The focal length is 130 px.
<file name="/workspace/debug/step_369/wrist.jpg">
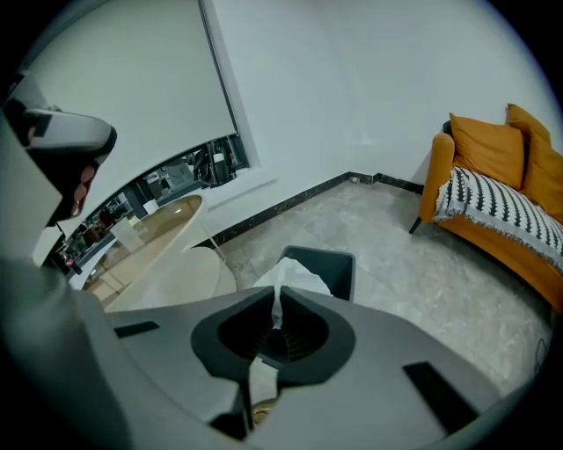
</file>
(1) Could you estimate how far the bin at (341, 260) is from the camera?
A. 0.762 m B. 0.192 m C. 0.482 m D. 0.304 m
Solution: D
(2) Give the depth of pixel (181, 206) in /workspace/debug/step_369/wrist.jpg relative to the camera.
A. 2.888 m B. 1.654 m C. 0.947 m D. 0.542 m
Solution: D
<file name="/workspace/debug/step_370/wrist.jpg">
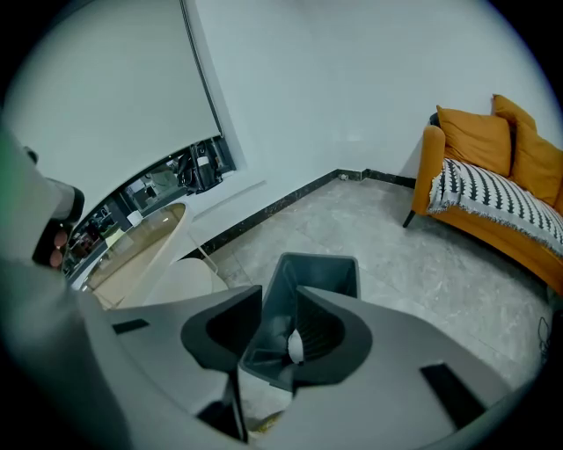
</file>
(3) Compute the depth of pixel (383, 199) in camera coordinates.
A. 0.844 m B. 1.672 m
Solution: A
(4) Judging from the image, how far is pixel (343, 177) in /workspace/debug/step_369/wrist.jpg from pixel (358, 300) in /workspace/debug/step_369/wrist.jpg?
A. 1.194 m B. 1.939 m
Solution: A
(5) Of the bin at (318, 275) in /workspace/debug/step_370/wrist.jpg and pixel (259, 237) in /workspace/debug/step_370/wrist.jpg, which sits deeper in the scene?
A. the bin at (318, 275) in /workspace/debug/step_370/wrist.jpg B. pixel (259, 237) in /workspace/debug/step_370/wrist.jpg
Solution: B
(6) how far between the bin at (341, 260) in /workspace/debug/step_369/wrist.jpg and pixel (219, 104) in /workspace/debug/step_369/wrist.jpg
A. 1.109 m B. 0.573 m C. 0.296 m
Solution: A
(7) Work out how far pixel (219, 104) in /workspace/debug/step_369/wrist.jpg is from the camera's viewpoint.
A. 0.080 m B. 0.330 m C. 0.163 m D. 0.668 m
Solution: D
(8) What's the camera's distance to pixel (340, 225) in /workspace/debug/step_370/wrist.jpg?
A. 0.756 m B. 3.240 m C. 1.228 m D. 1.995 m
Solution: A
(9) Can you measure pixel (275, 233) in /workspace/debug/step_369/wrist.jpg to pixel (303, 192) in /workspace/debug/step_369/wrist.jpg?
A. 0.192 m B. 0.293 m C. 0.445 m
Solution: C
